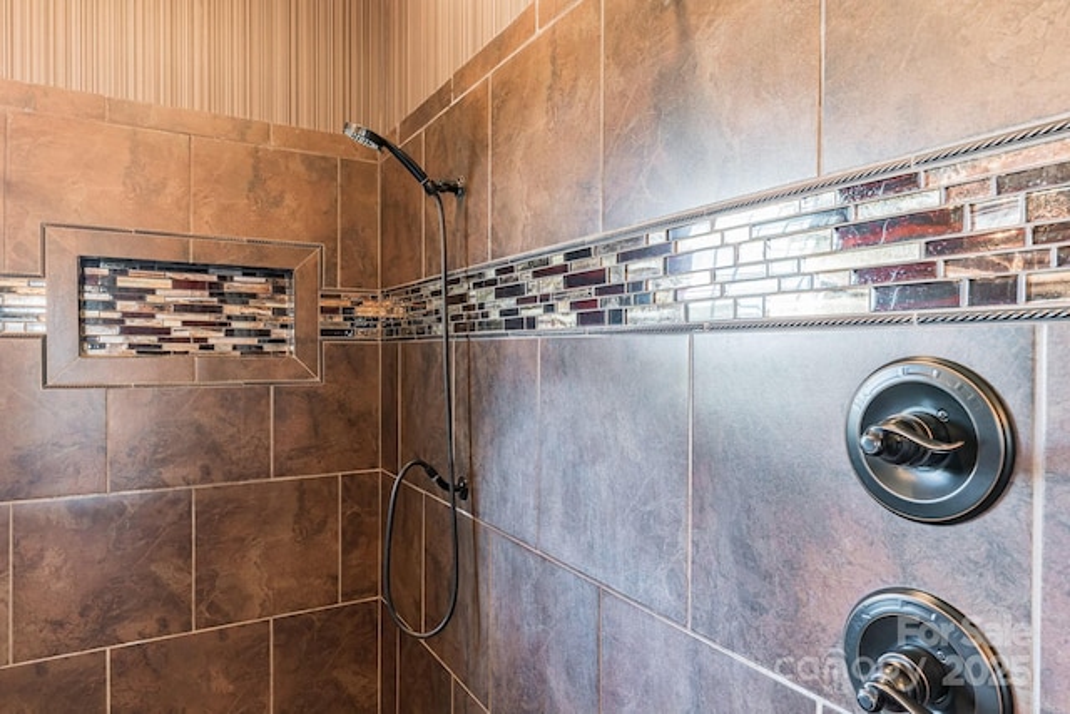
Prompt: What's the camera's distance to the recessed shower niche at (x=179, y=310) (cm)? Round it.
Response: It's 170cm away.

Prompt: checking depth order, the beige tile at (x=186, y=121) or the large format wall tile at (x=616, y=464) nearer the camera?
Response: The large format wall tile, it seems.

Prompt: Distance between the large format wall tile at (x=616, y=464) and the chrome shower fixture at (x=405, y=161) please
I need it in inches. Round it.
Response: Roughly 32in in a straight line.

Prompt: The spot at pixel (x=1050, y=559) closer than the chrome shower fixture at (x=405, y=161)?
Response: yes

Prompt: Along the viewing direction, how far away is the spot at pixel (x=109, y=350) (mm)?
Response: Somewhere near 1635mm.

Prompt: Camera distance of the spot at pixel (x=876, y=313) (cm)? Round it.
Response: The camera is 78cm from the spot at pixel (x=876, y=313).

